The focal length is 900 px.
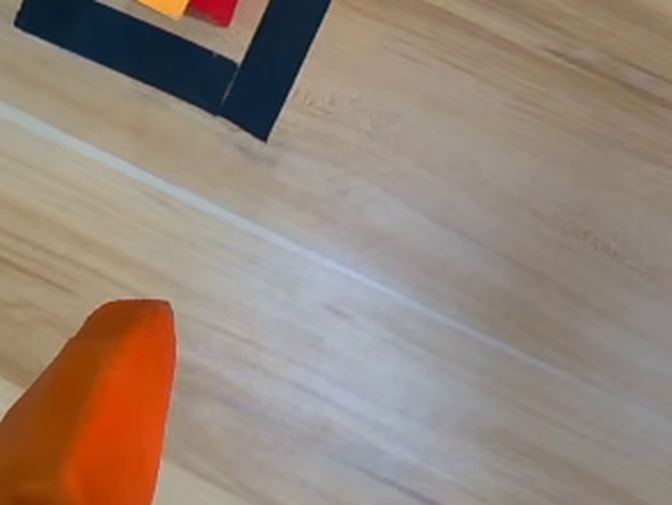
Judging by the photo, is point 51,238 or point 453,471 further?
point 51,238

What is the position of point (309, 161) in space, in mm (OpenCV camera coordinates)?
(-9, -32, 315)

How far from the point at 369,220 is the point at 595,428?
0.106m

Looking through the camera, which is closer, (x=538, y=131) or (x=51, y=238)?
(x=538, y=131)

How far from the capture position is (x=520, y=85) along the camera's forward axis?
301 mm

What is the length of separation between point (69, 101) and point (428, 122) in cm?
12.9

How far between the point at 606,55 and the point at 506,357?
4.22 inches

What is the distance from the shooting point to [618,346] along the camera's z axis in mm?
299

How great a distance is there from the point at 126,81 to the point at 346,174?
3.36 inches

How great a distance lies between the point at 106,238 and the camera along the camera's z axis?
12.92 inches

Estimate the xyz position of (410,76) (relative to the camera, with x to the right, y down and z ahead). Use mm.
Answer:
(26, -60, 308)

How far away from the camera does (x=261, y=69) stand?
0.316 metres

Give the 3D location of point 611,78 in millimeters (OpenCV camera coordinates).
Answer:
(92, -58, 296)

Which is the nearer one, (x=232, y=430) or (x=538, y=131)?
(x=538, y=131)

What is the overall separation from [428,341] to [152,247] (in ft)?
0.341

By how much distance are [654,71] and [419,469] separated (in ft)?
0.517

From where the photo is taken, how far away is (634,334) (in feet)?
0.977

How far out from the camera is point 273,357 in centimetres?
31.9

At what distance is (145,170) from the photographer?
1.066 feet

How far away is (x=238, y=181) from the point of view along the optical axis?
319 mm

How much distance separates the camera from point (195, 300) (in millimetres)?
323
